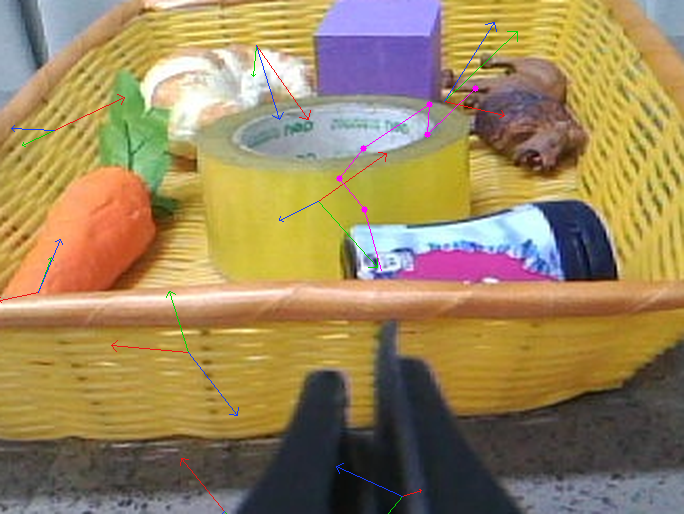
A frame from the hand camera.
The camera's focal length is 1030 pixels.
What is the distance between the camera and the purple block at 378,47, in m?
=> Around 0.503 meters
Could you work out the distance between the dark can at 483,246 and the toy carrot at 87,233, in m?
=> Around 0.164 meters
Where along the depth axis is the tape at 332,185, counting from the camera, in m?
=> Around 0.370 meters
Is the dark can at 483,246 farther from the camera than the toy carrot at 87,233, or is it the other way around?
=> The toy carrot
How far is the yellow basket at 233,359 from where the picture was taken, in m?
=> Around 0.276 meters
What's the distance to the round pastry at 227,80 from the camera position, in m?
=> Around 0.535 meters
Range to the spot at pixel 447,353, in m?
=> Around 0.274 meters
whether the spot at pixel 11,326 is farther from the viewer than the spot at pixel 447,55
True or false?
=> False
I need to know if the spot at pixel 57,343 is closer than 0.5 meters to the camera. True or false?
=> True
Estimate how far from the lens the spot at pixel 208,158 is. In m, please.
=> Around 0.394 meters
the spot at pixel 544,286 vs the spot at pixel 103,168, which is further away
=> The spot at pixel 103,168
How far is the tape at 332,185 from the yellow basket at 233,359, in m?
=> Around 0.110 meters
